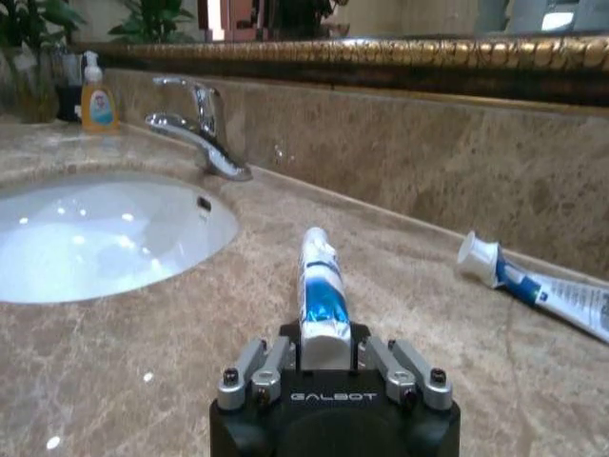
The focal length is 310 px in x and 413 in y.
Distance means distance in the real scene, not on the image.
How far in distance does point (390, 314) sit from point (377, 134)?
24.9 cm

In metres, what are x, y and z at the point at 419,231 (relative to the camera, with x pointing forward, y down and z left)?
(0.410, -0.005, -0.149)

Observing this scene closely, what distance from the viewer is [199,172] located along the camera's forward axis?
0.60m

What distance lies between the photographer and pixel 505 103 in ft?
1.15

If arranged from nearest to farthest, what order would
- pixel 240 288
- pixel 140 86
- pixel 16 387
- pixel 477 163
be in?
1. pixel 16 387
2. pixel 240 288
3. pixel 477 163
4. pixel 140 86

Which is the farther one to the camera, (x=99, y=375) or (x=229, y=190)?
(x=229, y=190)

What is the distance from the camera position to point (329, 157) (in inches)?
20.25

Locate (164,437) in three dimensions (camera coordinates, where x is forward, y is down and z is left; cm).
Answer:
(17.1, 8.3, 7.9)

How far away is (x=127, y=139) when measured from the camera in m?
0.82

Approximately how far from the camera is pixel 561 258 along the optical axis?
339 millimetres

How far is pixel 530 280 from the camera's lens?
0.29 m

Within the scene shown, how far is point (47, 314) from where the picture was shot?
24.5cm

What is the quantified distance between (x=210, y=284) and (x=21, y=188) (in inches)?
19.18

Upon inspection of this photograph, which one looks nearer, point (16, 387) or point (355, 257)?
point (16, 387)

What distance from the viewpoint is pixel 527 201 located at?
350mm

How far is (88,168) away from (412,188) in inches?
24.74

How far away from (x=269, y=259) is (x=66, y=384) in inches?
7.37

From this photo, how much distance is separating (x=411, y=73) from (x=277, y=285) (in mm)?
280

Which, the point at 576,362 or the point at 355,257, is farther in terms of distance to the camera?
the point at 355,257

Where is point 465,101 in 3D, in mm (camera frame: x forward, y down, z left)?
(375, -123, -194)

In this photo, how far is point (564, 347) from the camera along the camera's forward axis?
240 mm

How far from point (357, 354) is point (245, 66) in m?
0.54

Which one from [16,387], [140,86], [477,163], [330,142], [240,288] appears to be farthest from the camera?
[140,86]
